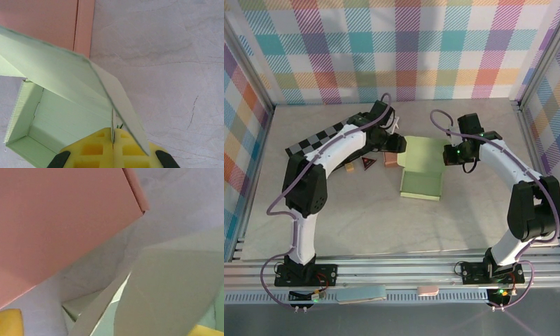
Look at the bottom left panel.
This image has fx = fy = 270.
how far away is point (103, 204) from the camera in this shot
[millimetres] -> 175 millimetres
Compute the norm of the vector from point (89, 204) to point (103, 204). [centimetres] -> 1.0 centimetres
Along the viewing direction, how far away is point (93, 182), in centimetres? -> 17.0 centimetres
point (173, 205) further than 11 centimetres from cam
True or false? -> true
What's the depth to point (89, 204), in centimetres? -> 17.0 centimetres
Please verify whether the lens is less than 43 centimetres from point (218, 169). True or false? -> true
